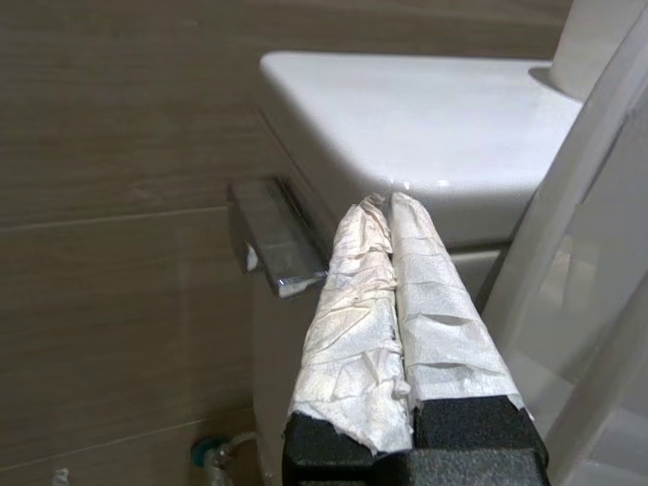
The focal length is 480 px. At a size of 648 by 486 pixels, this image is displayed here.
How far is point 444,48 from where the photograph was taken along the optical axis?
0.49 metres

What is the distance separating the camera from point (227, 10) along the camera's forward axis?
1.308 feet

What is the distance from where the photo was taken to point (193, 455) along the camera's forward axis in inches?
26.56

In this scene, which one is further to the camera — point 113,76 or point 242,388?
point 242,388

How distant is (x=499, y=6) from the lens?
48.7 centimetres

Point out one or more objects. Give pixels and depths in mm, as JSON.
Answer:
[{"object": "tank", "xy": [427, 123], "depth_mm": 242}]

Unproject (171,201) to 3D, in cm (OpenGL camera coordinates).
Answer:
(-14.8, 4.0, -47.2)

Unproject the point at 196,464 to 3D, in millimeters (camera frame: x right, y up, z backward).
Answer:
(-181, -316, -691)

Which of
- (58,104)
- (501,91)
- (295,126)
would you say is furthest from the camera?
(58,104)

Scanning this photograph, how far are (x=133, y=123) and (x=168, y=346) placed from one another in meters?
0.27

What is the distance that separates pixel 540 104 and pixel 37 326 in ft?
1.63

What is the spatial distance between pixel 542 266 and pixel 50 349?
507 millimetres

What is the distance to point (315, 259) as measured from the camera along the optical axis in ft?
0.74

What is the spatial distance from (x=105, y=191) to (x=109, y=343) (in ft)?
0.61

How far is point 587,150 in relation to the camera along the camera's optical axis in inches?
6.15

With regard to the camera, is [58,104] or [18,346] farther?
[18,346]

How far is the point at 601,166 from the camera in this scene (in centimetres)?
15.8

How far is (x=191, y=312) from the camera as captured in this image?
1.807ft
